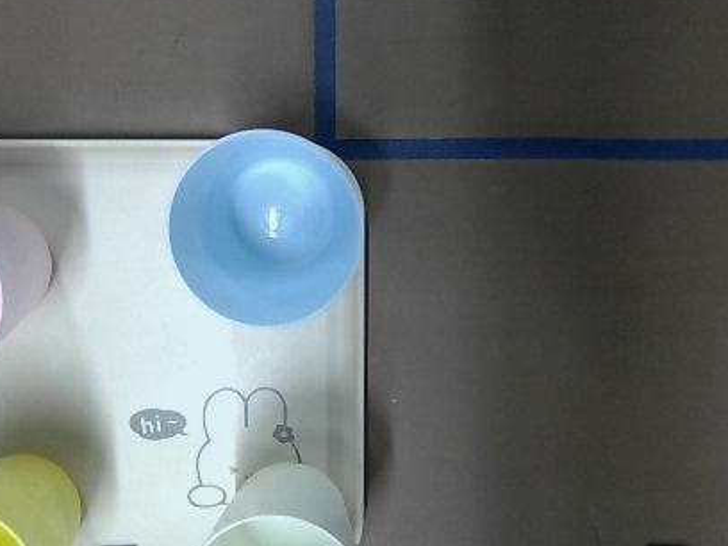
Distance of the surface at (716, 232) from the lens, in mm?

~405 mm

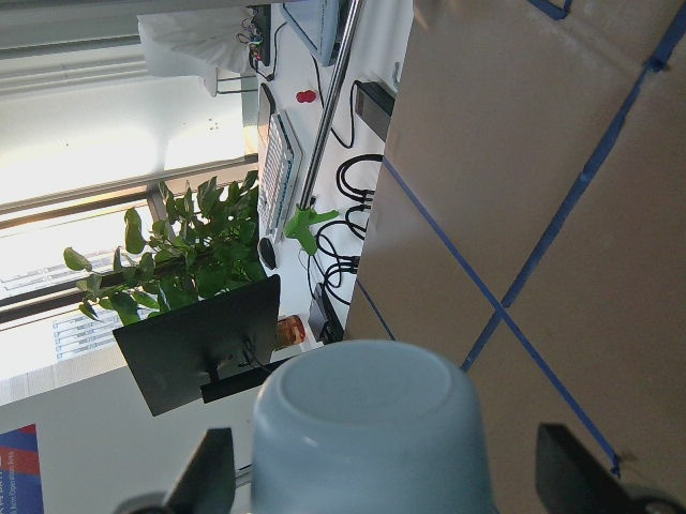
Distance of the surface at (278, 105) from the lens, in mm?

~1129 mm

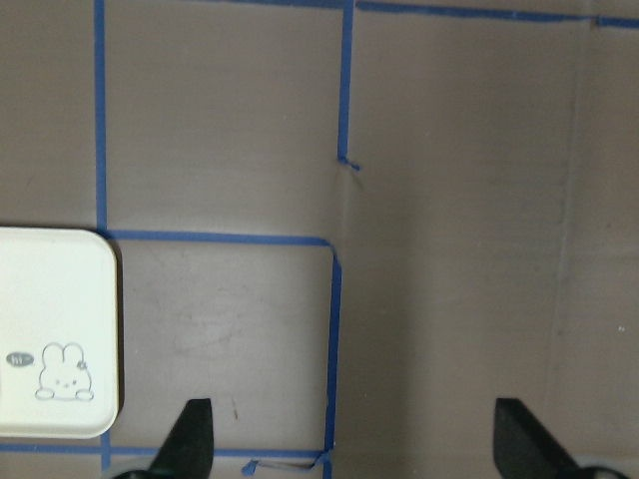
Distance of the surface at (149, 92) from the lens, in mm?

~456 mm

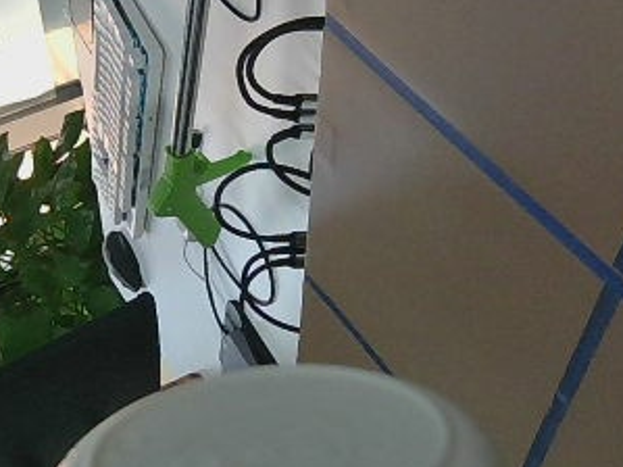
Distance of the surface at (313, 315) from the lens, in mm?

~780 mm

